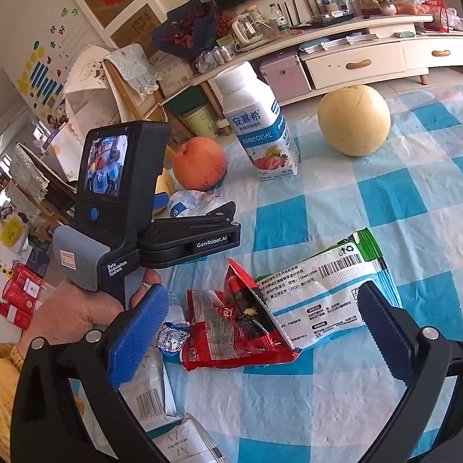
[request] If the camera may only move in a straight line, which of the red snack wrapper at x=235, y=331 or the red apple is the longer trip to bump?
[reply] the red apple
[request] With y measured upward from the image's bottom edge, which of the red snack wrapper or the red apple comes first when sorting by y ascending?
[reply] the red snack wrapper
